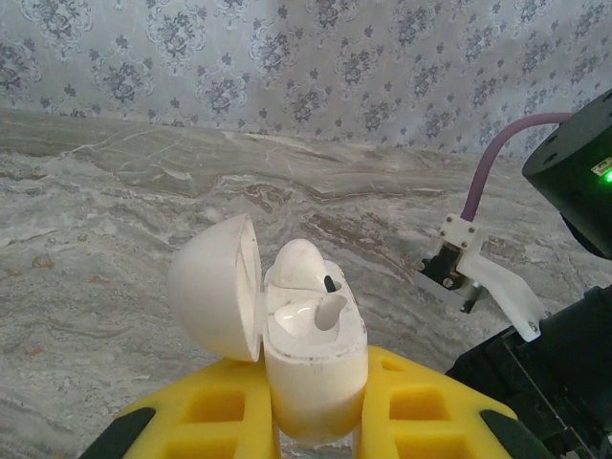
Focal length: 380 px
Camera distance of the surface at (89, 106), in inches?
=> 17 in or so.
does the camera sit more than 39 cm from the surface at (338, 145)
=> yes
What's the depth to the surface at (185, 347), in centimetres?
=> Approximately 26 cm.
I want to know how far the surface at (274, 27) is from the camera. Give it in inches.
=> Maybe 17 in.
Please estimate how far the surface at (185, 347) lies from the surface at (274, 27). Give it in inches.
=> It's about 14 in.
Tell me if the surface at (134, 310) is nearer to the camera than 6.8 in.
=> no
